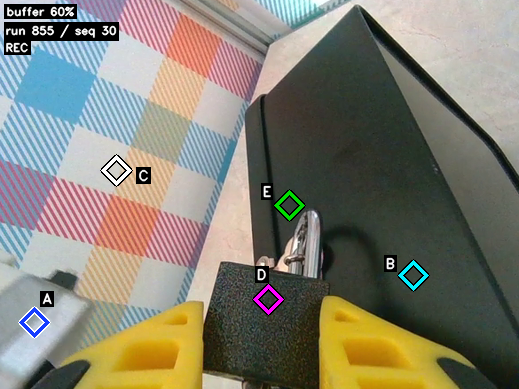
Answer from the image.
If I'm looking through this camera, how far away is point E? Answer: 15.2 centimeters
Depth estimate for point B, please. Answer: 9.6 centimeters
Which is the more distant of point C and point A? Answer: point C
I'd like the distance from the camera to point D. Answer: 9.0 centimeters
